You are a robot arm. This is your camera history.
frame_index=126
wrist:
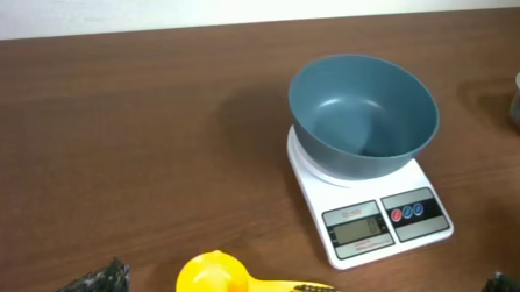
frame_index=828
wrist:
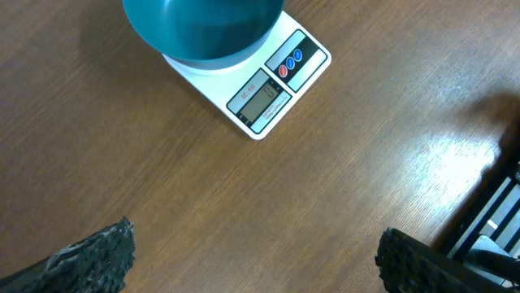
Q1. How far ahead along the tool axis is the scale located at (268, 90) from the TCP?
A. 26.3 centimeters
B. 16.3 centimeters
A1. A.

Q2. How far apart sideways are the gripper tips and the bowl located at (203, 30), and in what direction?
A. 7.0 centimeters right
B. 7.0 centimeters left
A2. B.

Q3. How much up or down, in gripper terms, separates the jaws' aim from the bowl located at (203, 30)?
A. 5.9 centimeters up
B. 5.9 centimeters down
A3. A.

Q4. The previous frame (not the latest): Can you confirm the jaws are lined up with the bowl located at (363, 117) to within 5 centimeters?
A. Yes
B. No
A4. B.

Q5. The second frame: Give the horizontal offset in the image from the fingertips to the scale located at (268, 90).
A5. 1.1 centimeters right

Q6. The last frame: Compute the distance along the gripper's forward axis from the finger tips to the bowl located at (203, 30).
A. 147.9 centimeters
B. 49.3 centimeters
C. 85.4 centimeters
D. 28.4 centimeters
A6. D.

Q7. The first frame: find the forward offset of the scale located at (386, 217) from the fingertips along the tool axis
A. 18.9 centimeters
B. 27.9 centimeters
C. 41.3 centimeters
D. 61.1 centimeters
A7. B.

